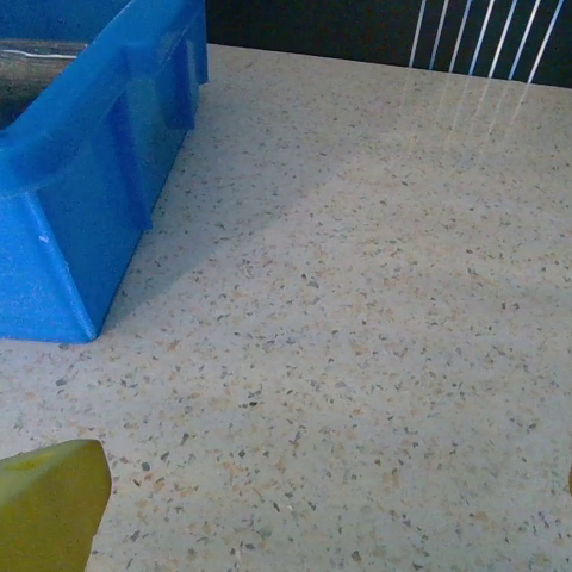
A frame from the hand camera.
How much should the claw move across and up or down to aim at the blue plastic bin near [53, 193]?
left 82mm, then up 38mm
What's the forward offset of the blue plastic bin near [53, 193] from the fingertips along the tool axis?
63mm
